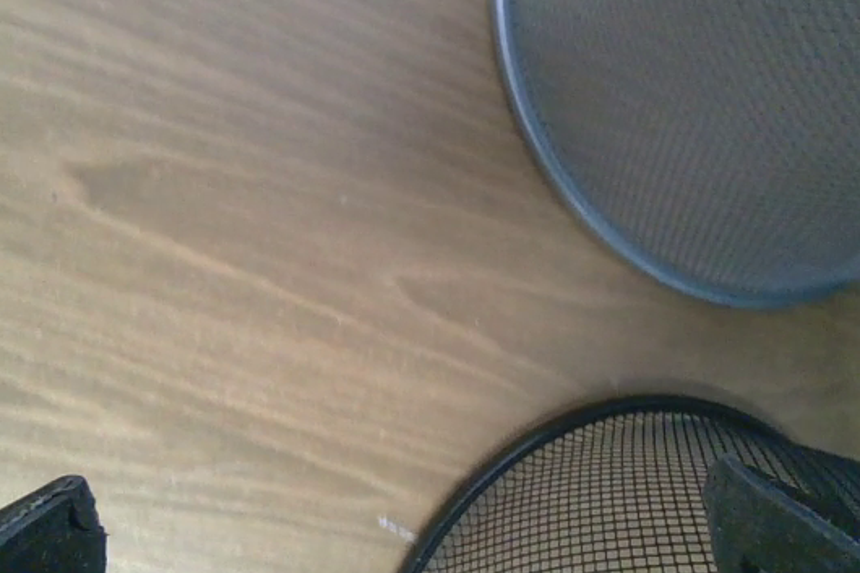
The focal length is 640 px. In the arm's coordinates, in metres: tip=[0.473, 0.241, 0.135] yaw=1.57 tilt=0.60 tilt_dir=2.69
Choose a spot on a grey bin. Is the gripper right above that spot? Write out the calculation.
Grey bin: pixel (711, 62)
Spot straight below the gripper: (303, 416)
Offset right in the picture ≈ 0.172 m
Offset up in the picture ≈ 0.140 m
Picture right, in the arm's axes = (cos(yaw), sin(yaw)) = (cos(1.57), sin(1.57)) = (0.001, 1.000)
Picture up, in the arm's axes = (-sin(yaw), cos(yaw)) = (-1.000, 0.001)
Move = offset right × picture right + offset up × picture up = 0.172 × (0.001, 1.000) + 0.140 × (-1.000, 0.001) = (-0.140, 0.172) m
Target = tip + move = (0.473, 0.241) + (-0.140, 0.172) = (0.333, 0.413) m
Length of the move = √((-0.140)² + 0.172²) = 0.222 m
Lined up (within 0.02 m)? 0.222 ≥ 0.02, so no
